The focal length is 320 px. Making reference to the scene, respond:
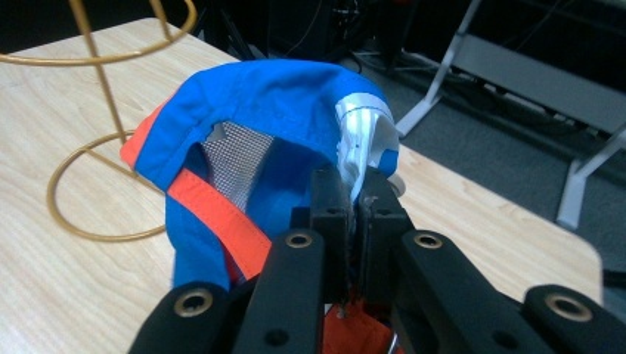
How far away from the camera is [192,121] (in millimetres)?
130

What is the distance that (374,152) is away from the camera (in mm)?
116

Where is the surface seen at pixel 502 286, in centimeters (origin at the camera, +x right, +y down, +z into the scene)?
(19.4, 11.3, 32.5)

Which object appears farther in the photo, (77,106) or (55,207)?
(77,106)

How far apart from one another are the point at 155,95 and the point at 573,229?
4.882ft

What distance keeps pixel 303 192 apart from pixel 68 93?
1.474ft

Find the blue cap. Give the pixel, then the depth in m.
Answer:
(266,95), 0.132 m

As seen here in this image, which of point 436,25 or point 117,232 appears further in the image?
point 436,25

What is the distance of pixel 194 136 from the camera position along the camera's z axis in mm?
129

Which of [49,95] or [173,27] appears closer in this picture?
[49,95]

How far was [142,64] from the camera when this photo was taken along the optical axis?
0.503m

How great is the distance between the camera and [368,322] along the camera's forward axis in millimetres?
88

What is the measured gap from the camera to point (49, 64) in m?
0.180

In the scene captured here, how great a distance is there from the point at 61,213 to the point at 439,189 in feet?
1.368

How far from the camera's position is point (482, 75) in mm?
1491

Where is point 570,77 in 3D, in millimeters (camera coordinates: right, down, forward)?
(1045, -402, 1289)

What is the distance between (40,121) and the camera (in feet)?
1.267

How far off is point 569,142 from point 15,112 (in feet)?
7.021
